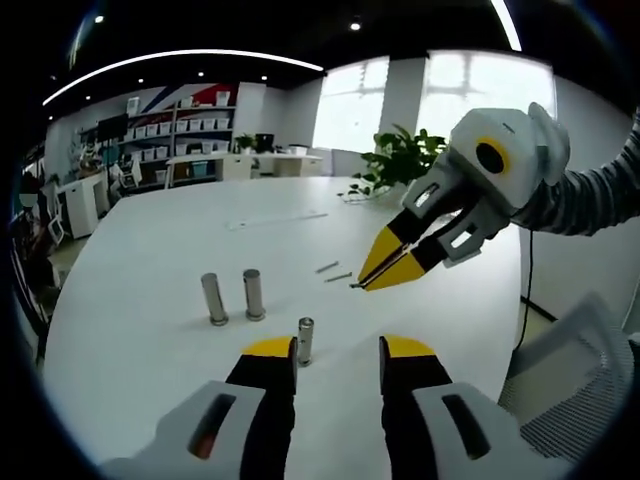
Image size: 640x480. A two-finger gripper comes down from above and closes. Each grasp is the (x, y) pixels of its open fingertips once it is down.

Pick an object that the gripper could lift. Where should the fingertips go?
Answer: [[236, 296], [270, 293]]

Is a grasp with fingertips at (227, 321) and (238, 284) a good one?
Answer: No

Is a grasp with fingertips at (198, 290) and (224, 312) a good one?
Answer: Yes

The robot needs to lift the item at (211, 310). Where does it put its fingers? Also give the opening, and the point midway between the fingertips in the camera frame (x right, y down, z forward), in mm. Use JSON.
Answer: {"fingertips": [[197, 303], [230, 295]], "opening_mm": 41, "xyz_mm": [-136, 62, 207]}

